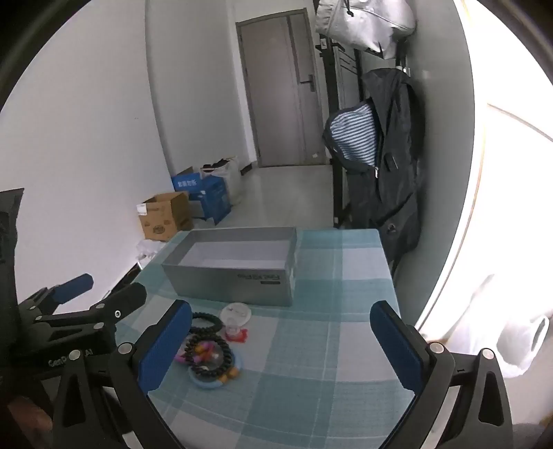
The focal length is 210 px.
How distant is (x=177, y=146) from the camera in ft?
4.226

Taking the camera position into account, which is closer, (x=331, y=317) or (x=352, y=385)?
(x=352, y=385)

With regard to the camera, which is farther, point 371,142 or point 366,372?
point 371,142

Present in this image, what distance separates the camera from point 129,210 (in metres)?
0.945

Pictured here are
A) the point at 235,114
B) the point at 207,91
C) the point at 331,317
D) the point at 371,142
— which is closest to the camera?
the point at 331,317

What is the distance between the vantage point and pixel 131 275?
0.940 meters

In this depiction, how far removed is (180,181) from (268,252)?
1195mm

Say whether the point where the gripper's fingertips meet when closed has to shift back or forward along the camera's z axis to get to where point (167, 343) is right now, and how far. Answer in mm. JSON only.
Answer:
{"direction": "back", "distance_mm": 57}

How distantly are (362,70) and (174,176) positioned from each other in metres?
1.422

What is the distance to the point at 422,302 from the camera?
0.370 meters

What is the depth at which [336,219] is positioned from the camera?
1.116 m

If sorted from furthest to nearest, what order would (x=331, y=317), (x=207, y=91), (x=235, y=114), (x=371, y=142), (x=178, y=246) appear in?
(x=235, y=114)
(x=207, y=91)
(x=371, y=142)
(x=178, y=246)
(x=331, y=317)

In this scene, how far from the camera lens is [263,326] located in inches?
9.40

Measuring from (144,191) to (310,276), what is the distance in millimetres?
1168

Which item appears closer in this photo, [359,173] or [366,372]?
[366,372]

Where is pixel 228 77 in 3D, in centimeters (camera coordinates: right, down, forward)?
(-57.9, -173.5, 173.4)

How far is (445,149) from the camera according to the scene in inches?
10.29

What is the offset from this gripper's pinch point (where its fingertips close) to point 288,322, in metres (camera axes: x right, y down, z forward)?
(0.006, 0.061, 0.110)

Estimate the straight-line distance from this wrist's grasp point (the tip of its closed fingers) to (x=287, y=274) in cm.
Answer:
10.8

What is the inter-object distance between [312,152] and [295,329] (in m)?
2.383

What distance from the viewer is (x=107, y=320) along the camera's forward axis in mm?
88

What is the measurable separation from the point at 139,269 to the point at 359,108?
1229 millimetres

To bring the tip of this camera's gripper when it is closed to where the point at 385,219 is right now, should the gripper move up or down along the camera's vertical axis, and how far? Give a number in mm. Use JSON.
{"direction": "up", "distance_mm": 79}

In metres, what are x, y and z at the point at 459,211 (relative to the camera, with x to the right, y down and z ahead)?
(0.267, -0.042, 0.237)

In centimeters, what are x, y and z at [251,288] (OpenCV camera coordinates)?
(-3.8, 5.9, 25.2)

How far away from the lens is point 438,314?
0.352 metres

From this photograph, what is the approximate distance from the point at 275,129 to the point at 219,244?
2305 mm
